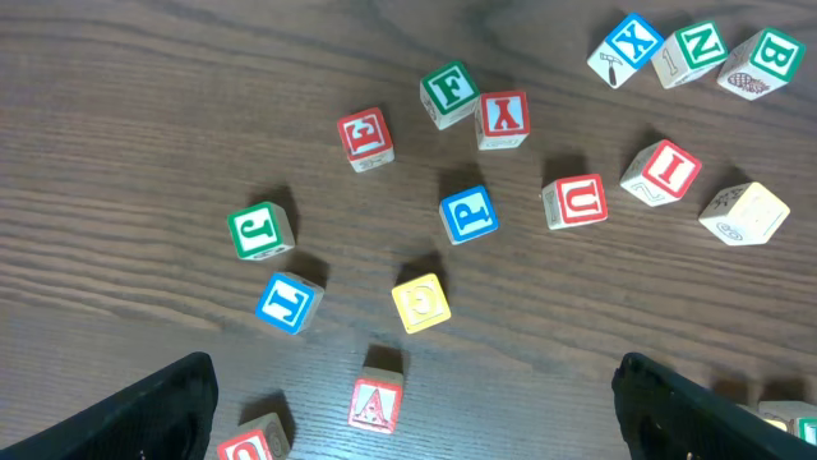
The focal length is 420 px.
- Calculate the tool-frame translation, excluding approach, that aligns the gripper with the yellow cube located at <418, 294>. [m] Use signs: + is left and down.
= (-0.005, 0.079)
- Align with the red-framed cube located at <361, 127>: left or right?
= left
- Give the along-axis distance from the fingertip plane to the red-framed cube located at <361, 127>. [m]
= 0.202
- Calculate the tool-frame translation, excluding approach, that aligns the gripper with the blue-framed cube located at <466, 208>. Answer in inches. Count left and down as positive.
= (-1.4, 1.3)
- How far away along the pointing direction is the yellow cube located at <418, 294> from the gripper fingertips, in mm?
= 146
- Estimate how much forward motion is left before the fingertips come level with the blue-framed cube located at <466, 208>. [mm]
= 174
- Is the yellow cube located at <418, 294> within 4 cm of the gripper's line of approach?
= No.
